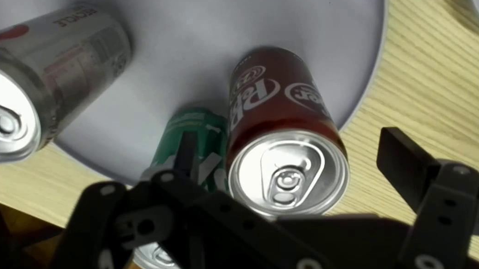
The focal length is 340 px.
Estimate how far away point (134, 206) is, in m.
0.112
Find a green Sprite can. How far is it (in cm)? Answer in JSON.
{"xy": [199, 124], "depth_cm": 22.9}
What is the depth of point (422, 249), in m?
0.075
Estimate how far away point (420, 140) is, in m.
0.253
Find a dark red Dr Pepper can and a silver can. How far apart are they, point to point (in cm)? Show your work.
Dark red Dr Pepper can: at (257, 94), depth ~ 17.4 cm
Silver can: at (75, 53), depth ~ 17.1 cm
Difference across the image ~ 9.5 cm
Depth difference = 17.4 - 17.1 = 0.3 cm
Straight-line distance = sqrt(difference across the image**2 + depth difference**2) = sqrt(9.5**2 + 0.3**2) = 9.5 cm
